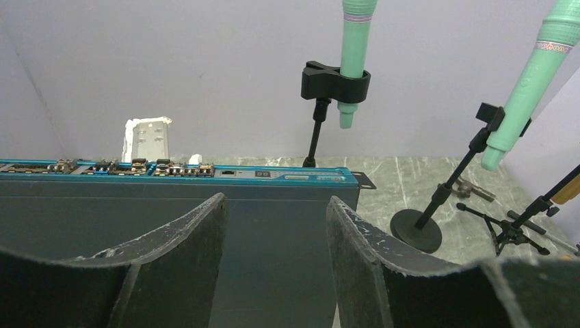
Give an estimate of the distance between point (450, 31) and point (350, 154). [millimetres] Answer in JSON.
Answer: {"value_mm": 360}
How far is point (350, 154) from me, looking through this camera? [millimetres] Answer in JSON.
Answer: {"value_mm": 804}
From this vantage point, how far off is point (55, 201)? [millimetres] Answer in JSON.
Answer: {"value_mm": 272}
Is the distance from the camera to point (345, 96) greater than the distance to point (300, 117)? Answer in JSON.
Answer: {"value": false}
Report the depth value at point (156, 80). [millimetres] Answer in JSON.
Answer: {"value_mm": 597}
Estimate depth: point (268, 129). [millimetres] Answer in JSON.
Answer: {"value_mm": 715}
